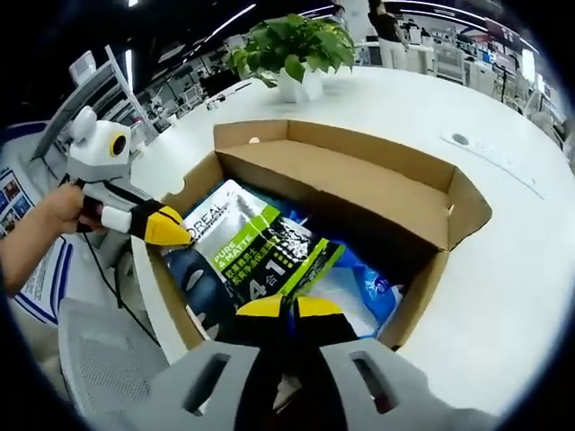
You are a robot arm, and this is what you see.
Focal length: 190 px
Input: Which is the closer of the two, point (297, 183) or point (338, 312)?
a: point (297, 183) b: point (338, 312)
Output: b
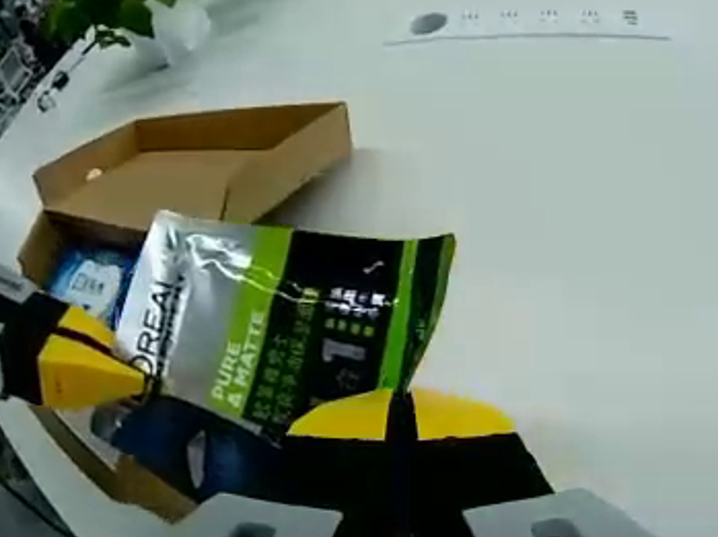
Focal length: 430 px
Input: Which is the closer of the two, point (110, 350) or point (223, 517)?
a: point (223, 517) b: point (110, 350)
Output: a
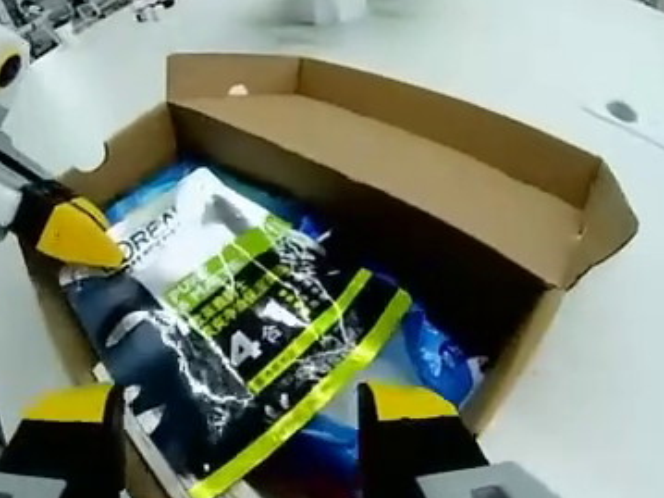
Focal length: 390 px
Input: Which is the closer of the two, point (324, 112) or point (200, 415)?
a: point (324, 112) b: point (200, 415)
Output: b
